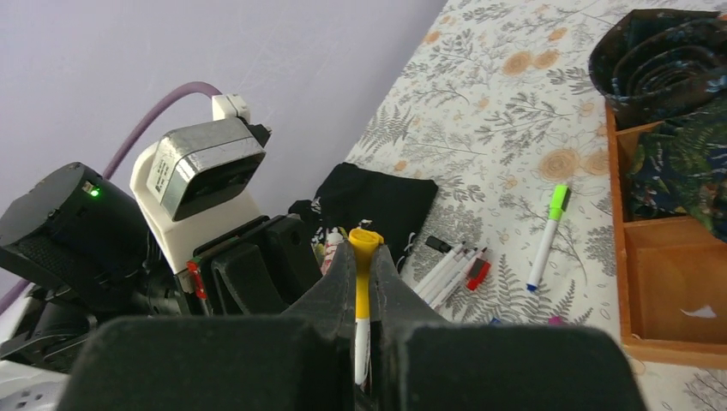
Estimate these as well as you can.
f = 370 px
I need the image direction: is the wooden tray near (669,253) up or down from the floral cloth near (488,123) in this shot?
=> Down
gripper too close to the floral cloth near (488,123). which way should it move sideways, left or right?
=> Left
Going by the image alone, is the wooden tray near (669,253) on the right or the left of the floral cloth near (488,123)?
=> Right
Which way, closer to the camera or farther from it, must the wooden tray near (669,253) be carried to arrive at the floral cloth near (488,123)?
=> Farther
